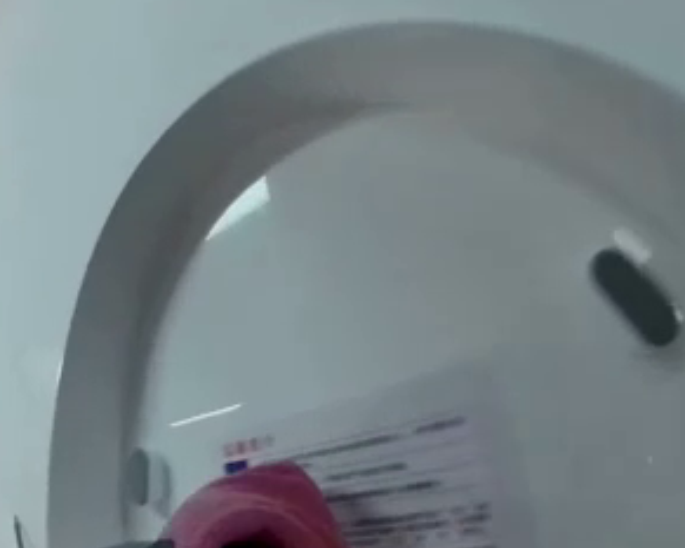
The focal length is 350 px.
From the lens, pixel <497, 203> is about 16.0 centimeters away.
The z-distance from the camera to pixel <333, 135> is 19.3 centimeters.
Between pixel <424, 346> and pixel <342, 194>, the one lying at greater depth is pixel <342, 194>.
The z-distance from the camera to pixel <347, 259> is 17.7 centimeters.
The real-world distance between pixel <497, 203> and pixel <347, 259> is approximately 6.9 centimeters.
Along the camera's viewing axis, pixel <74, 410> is 16.5 centimeters out.
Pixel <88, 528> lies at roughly 14.7 centimeters from the camera.
